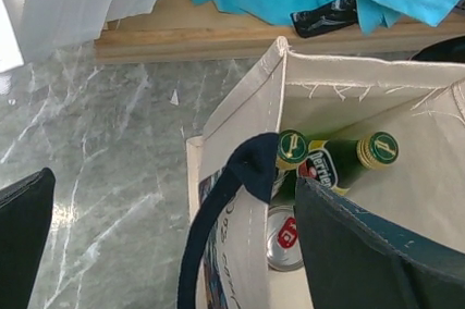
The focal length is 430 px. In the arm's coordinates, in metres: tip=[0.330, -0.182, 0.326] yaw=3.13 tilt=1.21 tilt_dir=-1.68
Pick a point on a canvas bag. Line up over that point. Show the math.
Canvas bag: at (449, 120)
Going straight down, the gripper lands at: (113, 243)
Gap right in the picture ≈ 0.208 m
Gap up in the picture ≈ 0.072 m
Picture right, in the arm's axes = (cos(yaw), sin(yaw)) = (cos(3.13), sin(3.13)) = (-1.000, 0.012)
Picture up, in the arm's axes = (-sin(yaw), cos(yaw)) = (-0.012, -1.000)
Move = gap right × picture right + gap up × picture up = 0.208 × (-1.000, 0.012) + 0.072 × (-0.012, -1.000) = (-0.209, -0.070) m
Target = tip + move = (0.330, -0.182) + (-0.209, -0.070) = (0.121, -0.252) m
Length of the move = √((-0.209)² + (-0.070)²) = 0.220 m
Already lined up (within 0.02 m)? 0.220 ≥ 0.02, so no
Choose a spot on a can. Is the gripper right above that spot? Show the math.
Can: at (284, 257)
Going straight down, the gripper lands at: (113, 243)
Gap right in the picture ≈ 0.125 m
Gap up in the picture ≈ -0.016 m
Picture right, in the arm's axes = (cos(yaw), sin(yaw)) = (cos(3.13), sin(3.13)) = (-1.000, 0.012)
Picture up, in the arm's axes = (-sin(yaw), cos(yaw)) = (-0.012, -1.000)
Move = gap right × picture right + gap up × picture up = 0.125 × (-1.000, 0.012) + (-0.016) × (-0.012, -1.000) = (-0.125, 0.018) m
Target = tip + move = (0.330, -0.182) + (-0.125, 0.018) = (0.205, -0.164) m
Length of the move = √((-0.125)² + 0.018²) = 0.126 m
Lined up (within 0.02 m)? 0.126 ≥ 0.02, so no
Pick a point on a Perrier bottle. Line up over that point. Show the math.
Perrier bottle: at (338, 161)
Going straight down, the gripper lands at: (113, 243)
Gap right in the picture ≈ 0.170 m
Gap up in the picture ≈ 0.061 m
Picture right, in the arm's axes = (cos(yaw), sin(yaw)) = (cos(3.13), sin(3.13)) = (-1.000, 0.012)
Picture up, in the arm's axes = (-sin(yaw), cos(yaw)) = (-0.012, -1.000)
Move = gap right × picture right + gap up × picture up = 0.170 × (-1.000, 0.012) + 0.061 × (-0.012, -1.000) = (-0.171, -0.059) m
Target = tip + move = (0.330, -0.182) + (-0.171, -0.059) = (0.159, -0.241) m
Length of the move = √((-0.171)² + (-0.059)²) = 0.181 m
Already lined up (within 0.02 m)? 0.181 ≥ 0.02, so no
